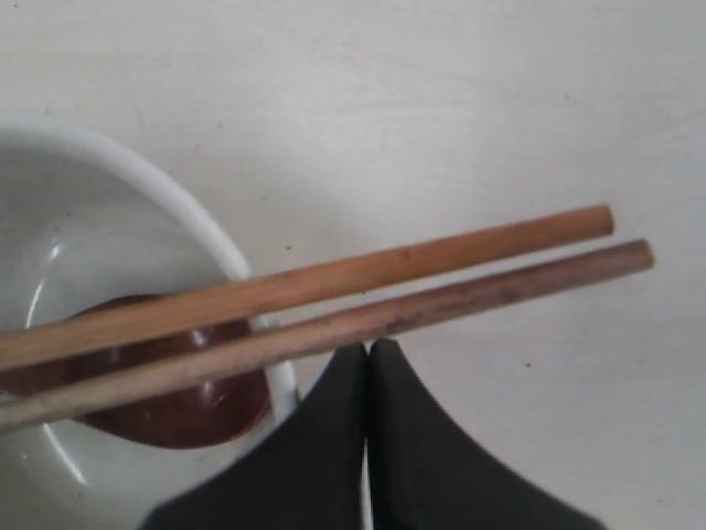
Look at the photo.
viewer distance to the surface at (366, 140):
15 centimetres
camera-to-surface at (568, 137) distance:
14 centimetres
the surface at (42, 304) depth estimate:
16 centimetres
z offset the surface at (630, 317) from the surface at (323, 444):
6 centimetres
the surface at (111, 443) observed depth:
16 centimetres
